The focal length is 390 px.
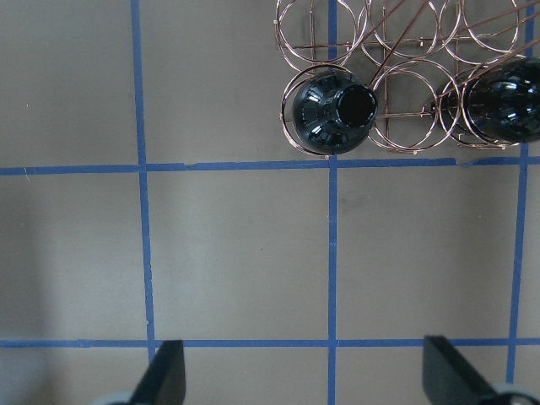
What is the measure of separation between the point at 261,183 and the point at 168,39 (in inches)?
8.34

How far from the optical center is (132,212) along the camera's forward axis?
51.2 cm

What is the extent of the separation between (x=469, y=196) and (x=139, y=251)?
0.431m

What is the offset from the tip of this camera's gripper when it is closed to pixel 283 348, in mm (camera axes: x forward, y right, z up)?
(367, 3, -138)

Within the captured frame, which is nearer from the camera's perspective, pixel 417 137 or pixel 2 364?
pixel 417 137

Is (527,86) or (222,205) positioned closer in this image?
(527,86)

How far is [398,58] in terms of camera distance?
18.86 inches

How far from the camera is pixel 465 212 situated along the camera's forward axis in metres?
0.497

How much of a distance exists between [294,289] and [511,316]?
287 millimetres

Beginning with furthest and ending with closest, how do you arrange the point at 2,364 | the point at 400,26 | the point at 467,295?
the point at 2,364
the point at 467,295
the point at 400,26

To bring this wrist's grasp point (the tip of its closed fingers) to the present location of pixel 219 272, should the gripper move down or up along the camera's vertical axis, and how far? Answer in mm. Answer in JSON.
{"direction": "down", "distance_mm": 35}

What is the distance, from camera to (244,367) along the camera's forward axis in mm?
532

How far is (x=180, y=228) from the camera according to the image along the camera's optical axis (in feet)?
1.681

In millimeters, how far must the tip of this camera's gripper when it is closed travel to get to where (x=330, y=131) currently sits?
185

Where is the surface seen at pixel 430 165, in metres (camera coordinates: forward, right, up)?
(0.492, 0.199, 0.046)

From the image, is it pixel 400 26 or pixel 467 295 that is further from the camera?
pixel 467 295

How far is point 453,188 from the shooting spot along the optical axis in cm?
49.4

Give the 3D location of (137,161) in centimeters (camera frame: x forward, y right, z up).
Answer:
(50.3, -17.3, 5.3)

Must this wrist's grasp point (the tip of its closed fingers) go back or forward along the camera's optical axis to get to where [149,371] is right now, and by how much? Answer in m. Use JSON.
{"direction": "back", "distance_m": 0.038}

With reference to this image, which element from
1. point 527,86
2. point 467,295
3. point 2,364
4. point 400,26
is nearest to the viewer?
point 527,86

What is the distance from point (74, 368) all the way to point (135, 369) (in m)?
0.086

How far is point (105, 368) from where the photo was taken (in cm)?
54.0

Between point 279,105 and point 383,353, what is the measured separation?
0.353 m

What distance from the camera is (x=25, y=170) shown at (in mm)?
510

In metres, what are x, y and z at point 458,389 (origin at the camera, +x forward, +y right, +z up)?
(0.117, 0.056, -0.056)

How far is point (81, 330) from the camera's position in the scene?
0.534 meters

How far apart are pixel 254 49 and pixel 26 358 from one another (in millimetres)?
519
